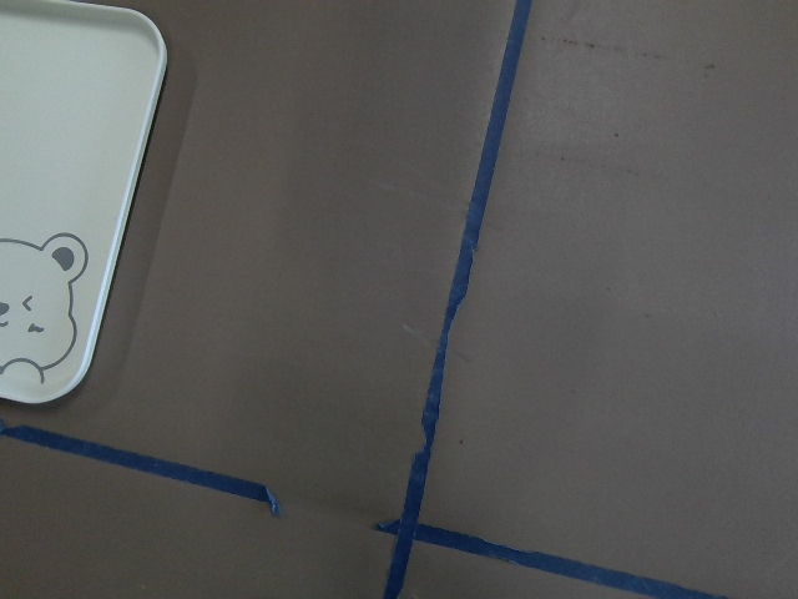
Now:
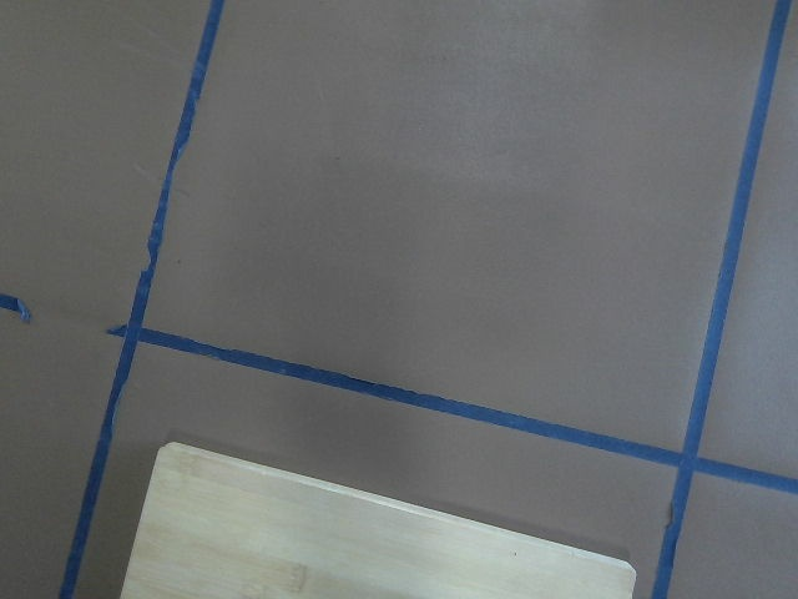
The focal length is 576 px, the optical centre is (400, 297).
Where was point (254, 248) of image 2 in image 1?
[553, 426]
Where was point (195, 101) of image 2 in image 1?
[471, 250]
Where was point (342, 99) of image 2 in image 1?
[647, 246]
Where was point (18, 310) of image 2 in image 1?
[267, 500]
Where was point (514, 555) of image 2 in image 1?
out of view
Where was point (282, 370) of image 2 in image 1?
[595, 578]
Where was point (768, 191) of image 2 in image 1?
out of view
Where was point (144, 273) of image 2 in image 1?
[418, 456]
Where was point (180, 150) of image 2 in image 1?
[456, 307]
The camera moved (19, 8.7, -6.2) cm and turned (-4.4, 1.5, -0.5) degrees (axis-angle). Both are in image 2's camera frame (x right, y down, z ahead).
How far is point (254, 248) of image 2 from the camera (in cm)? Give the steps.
Same point in image 1: (553, 426)
Lens distortion: small
With the camera's turn undone = (553, 426) rotated by (4.4, -1.5, 0.5) degrees = (534, 381)
Parallax in x = 534 - 254 = 280 px
Pixels from centre = 534 - 400 = 134 px
Depth = (focal length × move right - pixels from centre × move ahead) / parallax = (576 × 19 - 134 × (-6.2)) / 280 = (10944 - (-830.8)) / 280 = 11774.8 / 280 = 42.1 cm
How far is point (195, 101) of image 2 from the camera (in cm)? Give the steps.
Same point in image 1: (471, 250)
Lens distortion: small
With the camera's turn undone = (471, 250) rotated by (4.4, -1.5, 0.5) degrees = (457, 206)
Parallax in x = 457 - 195 = 262 px
Pixels from centre = 457 - 400 = 57 px
Depth = (focal length × move right - pixels from centre × move ahead) / parallax = (576 × 19 - 57 × (-6.2)) / 262 = (10944 - (-353.4)) / 262 = 11297.4 / 262 = 43.1 cm
